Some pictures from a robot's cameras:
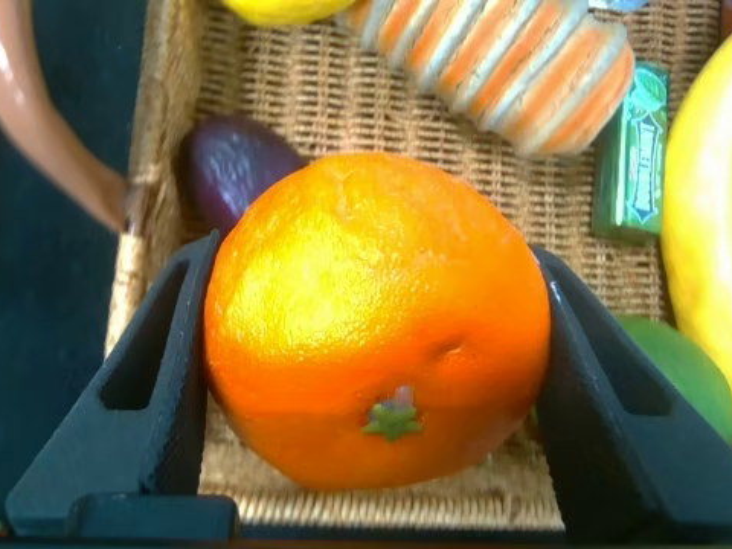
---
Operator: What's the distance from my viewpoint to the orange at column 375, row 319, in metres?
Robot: Its depth is about 0.081 metres.
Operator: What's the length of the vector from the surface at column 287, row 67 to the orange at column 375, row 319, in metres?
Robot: About 0.189 metres apart.
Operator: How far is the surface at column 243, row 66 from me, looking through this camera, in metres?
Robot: Approximately 0.228 metres.
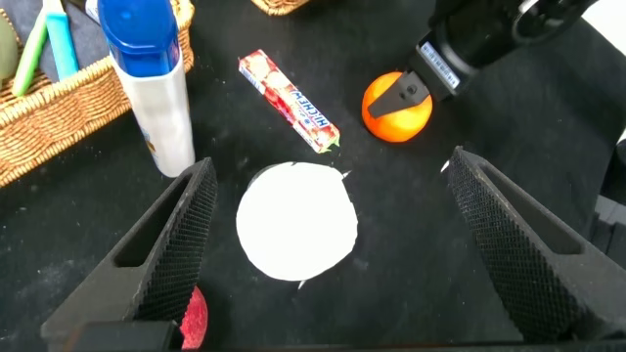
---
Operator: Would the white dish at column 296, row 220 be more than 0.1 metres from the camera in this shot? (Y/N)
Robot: Y
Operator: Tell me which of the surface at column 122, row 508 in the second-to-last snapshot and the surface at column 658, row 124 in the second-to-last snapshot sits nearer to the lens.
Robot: It's the surface at column 122, row 508 in the second-to-last snapshot.
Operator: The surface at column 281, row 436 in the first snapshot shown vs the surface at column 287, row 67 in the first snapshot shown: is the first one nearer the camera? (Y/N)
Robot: Y
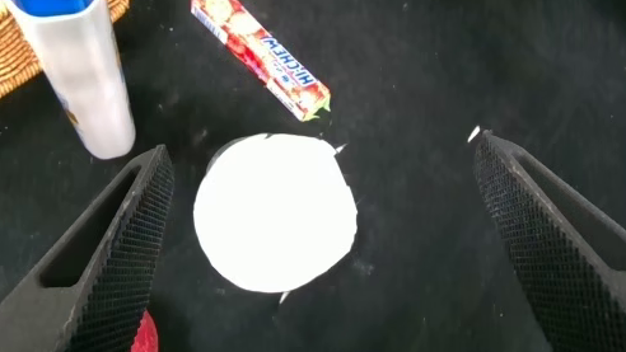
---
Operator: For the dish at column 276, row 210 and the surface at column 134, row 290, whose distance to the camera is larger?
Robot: Looks like the dish at column 276, row 210.
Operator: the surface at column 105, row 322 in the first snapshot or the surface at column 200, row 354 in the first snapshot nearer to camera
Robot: That's the surface at column 200, row 354 in the first snapshot.
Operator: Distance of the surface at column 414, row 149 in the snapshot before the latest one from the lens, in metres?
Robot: Approximately 0.368 metres.
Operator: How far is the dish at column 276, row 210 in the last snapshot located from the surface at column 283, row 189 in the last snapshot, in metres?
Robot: It's about 0.014 metres.
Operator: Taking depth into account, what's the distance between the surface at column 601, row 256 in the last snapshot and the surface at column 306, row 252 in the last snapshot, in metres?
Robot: Around 0.186 metres.
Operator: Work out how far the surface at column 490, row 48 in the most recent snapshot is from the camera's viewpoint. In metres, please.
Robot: The camera is 0.406 metres from the surface at column 490, row 48 in the most recent snapshot.
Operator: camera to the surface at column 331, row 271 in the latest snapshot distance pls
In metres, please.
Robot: I'd say 0.290 metres.
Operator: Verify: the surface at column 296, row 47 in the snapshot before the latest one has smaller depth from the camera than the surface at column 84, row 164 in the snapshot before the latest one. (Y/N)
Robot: N
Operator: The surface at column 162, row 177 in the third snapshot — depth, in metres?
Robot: 0.112 metres, roughly.
